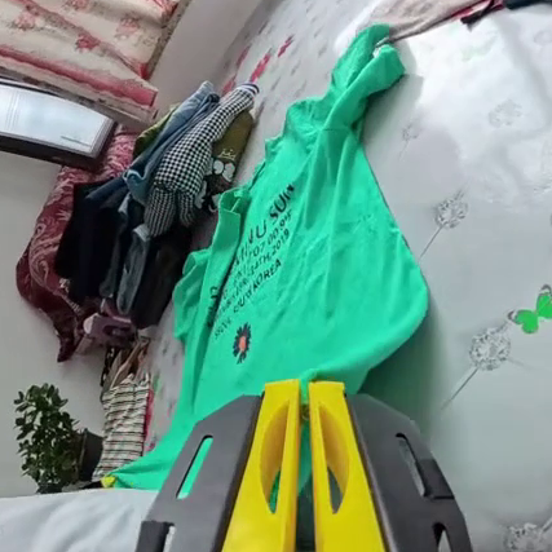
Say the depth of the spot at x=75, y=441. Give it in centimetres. 115.9
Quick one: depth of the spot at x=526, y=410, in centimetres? 19.0
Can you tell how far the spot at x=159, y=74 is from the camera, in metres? 1.764
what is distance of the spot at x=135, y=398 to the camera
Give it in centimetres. 106.4
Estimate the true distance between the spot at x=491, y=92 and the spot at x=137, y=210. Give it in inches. 39.3
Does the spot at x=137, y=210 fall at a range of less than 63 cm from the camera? No.
